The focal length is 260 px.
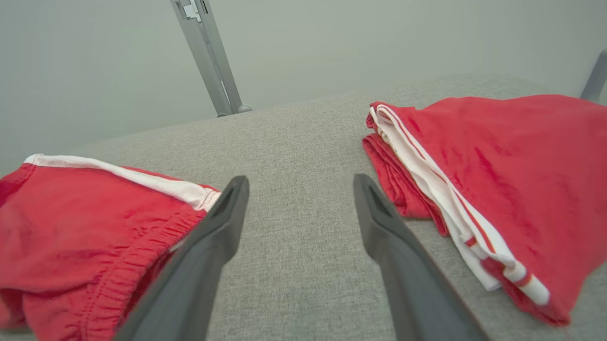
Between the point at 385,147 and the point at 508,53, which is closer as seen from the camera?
the point at 385,147

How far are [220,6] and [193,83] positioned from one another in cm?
18.8

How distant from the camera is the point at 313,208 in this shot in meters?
0.203

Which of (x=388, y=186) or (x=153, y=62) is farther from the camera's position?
(x=153, y=62)

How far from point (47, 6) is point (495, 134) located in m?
0.815

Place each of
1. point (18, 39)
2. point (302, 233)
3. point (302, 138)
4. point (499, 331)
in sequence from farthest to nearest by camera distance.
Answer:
point (18, 39) → point (302, 138) → point (302, 233) → point (499, 331)

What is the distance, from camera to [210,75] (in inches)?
24.65

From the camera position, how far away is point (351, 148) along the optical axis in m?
0.253

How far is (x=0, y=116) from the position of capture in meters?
0.644

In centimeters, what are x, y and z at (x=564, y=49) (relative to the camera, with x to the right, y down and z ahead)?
(63.8, -29.6, 62.9)

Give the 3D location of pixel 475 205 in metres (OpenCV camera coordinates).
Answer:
(0.108, 0.022, 0.169)

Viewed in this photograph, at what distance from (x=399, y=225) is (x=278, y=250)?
11.4cm

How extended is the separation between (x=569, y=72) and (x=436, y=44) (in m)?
0.383

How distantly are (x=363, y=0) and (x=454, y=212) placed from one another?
21.60 inches

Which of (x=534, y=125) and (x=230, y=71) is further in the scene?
(x=230, y=71)

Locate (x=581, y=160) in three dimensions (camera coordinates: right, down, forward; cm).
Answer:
(18.4, -0.7, 17.4)

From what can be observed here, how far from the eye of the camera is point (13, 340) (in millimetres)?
155

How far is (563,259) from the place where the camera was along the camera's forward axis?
0.135 m

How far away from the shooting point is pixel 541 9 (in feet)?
1.874

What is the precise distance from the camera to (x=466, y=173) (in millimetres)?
189

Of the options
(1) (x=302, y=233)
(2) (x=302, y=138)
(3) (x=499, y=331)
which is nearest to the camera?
(3) (x=499, y=331)

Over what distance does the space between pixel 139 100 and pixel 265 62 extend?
0.339 m

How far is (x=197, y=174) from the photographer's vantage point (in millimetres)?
256
